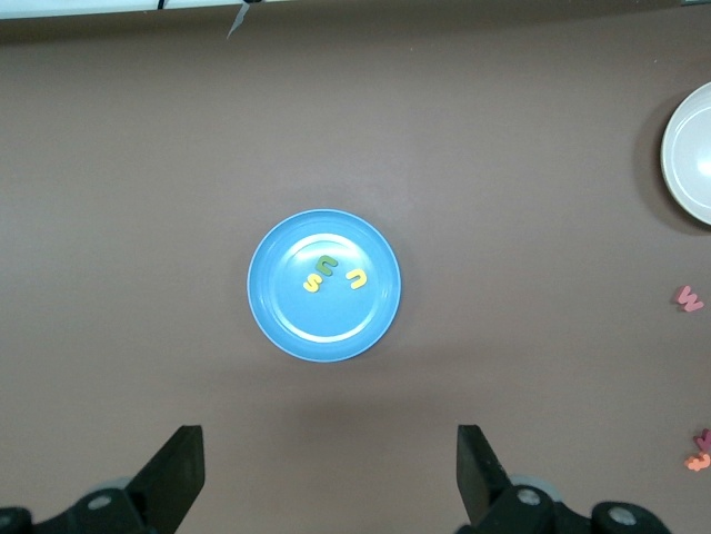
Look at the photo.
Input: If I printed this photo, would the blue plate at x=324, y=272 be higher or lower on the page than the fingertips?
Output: Higher
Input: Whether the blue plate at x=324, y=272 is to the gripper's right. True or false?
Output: False
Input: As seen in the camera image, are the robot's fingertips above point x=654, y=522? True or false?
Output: True
